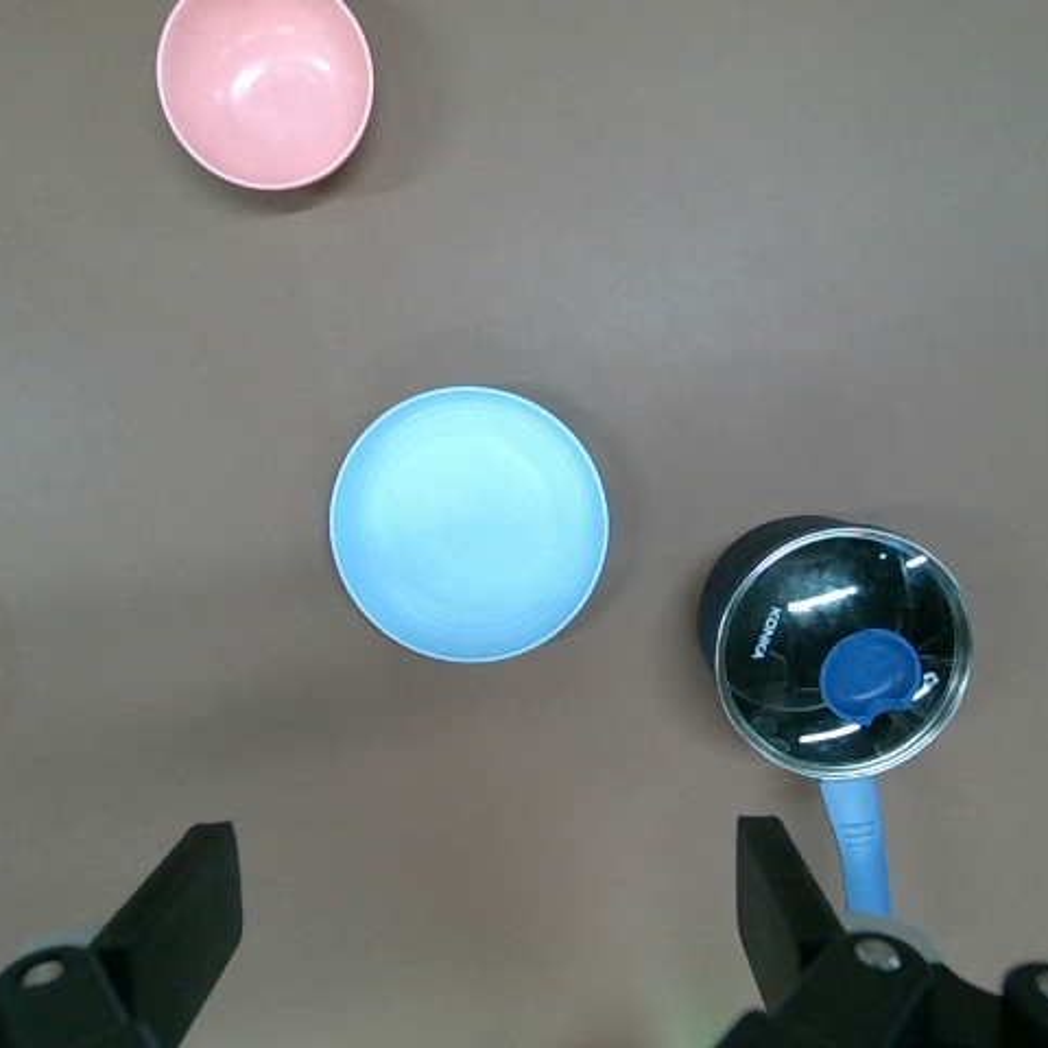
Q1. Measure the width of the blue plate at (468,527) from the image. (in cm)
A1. Probably around 20.0cm.

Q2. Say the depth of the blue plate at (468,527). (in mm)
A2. The blue plate at (468,527) sits about 625mm away.

